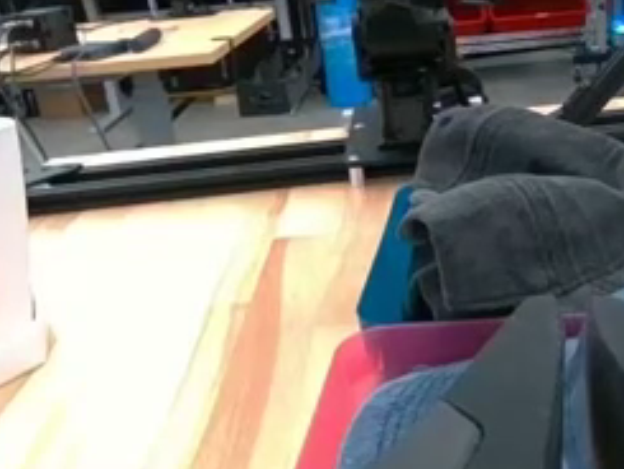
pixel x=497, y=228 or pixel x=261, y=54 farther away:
pixel x=261, y=54
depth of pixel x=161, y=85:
270.8 cm
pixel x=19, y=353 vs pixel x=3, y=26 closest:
pixel x=19, y=353
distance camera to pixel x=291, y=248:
66.9 cm
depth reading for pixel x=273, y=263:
64.8 cm
